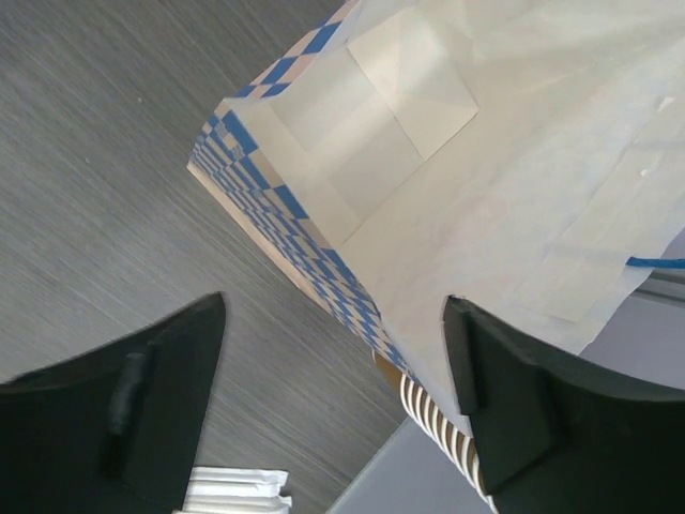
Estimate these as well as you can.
Subtracting the depth of point [465, 395] from that of point [283, 384] gives 0.298 m.
The segment joining point [20, 245] and point [3, 286] has a length of 0.034 m.
From the look of it, point [420, 464] is 0.480 m from the camera.
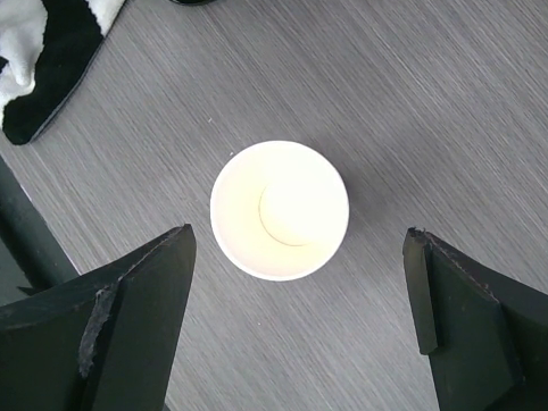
Subtracting the depth of point [326, 172] from that of point [372, 48] gives 0.081 m.
The segment joining point [372, 48] and point [326, 172] has a length of 0.145 m.
From the look of it, point [354, 174] is 0.363 m from the camera.
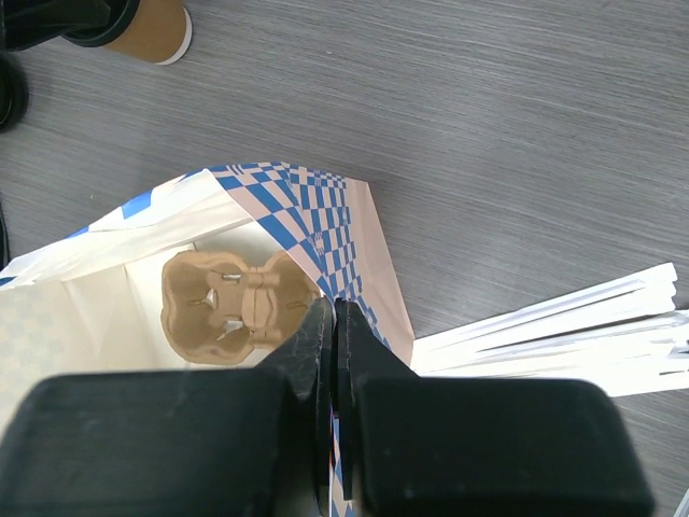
Subtracting the depth of point [354, 337] from that of point [534, 191] gives 0.250 m.
The segment joining point [354, 337] and point [634, 284] has a length of 0.339 m.
From the look of it, point [511, 284] is 0.369 m from the camera.
